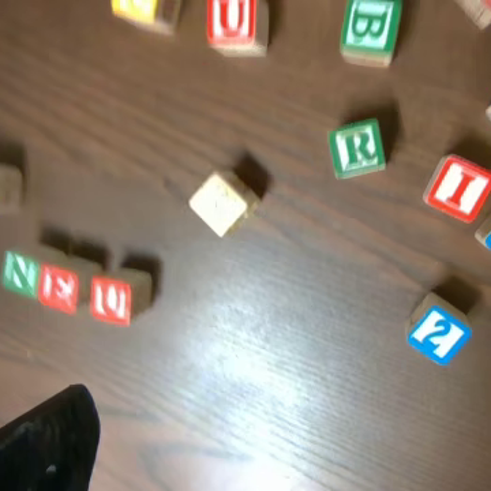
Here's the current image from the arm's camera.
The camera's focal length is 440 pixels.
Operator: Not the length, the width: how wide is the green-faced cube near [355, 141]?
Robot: Maybe 0.030 metres.
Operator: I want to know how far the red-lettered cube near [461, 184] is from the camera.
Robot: Maybe 0.255 metres.
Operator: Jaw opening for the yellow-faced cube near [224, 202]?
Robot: 0.034 metres wide.
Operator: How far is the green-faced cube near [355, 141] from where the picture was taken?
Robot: The depth is 0.263 metres.
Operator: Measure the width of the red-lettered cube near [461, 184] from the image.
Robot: About 0.032 metres, judging by the image.
